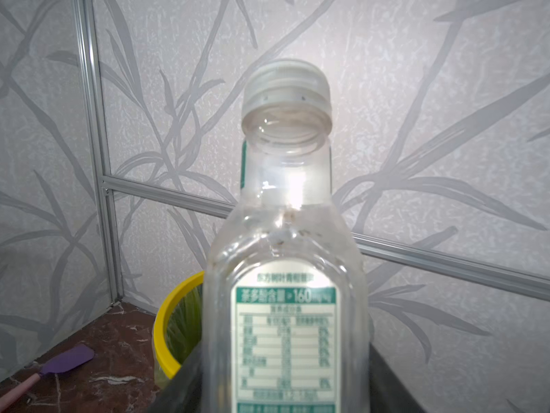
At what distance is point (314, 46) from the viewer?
46.1 centimetres

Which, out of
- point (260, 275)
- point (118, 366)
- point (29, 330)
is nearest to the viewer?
point (260, 275)

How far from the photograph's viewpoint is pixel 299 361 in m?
0.062

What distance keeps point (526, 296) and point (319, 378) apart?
1.995 ft

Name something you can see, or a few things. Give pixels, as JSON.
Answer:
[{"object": "clear bottle", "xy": [286, 233]}]

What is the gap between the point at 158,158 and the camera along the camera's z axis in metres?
0.663

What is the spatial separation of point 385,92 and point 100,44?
2.412 feet

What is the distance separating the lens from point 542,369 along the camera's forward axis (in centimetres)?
44.6

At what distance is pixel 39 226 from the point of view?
0.626m

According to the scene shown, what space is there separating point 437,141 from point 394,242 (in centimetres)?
20.1

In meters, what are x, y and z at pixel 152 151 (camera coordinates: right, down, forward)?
(-0.343, -0.145, 0.665)

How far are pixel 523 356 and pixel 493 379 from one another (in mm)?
80

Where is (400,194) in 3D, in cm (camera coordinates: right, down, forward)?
(25.9, -2.2, 46.9)

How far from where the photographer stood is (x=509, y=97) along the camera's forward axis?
375 millimetres

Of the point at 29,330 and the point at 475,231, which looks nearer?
the point at 475,231

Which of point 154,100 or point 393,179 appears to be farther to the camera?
point 154,100

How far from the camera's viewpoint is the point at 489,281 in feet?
1.357

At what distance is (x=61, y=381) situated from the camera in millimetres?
551
